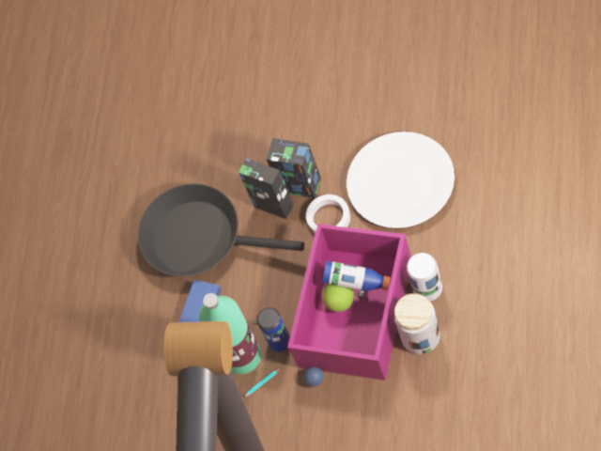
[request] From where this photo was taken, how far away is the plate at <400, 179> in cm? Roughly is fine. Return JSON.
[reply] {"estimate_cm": 373}
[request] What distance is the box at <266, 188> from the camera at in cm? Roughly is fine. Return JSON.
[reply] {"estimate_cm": 362}
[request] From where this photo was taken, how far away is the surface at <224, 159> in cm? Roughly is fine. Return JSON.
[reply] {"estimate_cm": 384}
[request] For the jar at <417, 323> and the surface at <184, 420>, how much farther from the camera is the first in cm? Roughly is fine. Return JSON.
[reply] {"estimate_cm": 59}
